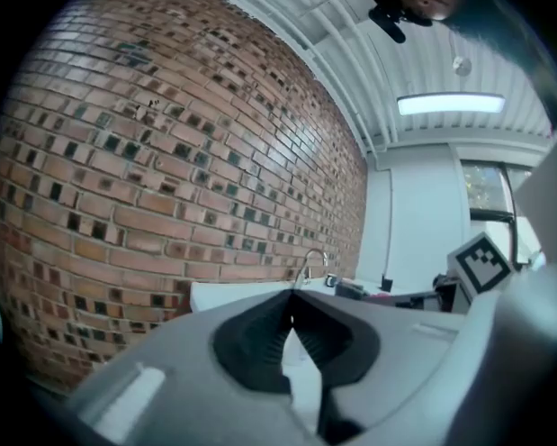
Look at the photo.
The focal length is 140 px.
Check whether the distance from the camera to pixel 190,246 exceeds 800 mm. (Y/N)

N.

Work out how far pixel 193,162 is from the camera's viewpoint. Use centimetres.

~37.8 cm.

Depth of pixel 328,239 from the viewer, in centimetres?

~97.7 cm.

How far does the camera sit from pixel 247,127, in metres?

~0.488 m.

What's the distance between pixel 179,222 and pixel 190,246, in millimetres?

~84 mm.

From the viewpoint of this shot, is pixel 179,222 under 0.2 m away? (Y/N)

N.

